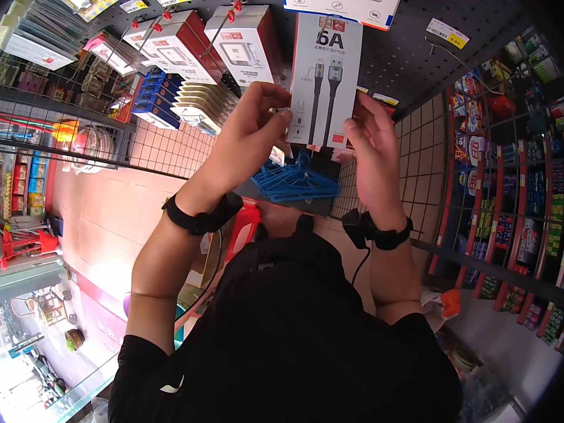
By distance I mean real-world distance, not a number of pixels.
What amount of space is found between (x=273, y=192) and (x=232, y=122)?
1.044m

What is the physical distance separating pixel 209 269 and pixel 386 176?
735 mm

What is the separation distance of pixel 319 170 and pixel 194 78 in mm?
905

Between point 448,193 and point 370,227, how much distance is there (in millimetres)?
1418

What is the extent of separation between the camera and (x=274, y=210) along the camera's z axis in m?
1.433

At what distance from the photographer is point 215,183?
0.224m

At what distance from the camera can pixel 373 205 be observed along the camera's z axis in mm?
266

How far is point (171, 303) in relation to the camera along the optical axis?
0.263 m

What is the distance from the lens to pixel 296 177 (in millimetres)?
1229

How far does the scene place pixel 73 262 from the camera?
5.567 ft

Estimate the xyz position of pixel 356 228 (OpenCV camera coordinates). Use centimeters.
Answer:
(11.0, 2.4, 30.5)

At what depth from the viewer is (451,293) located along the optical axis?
1.026 m

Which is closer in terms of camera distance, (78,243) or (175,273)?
(175,273)

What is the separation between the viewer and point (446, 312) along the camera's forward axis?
3.419 feet

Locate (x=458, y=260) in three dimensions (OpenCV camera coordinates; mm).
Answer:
(1355, 366, 1202)

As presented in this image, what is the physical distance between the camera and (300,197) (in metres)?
1.278

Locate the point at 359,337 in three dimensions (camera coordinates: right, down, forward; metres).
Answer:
(0.229, 0.359, 0.519)

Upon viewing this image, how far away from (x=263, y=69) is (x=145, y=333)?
0.446m

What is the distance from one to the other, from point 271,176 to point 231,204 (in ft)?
3.145
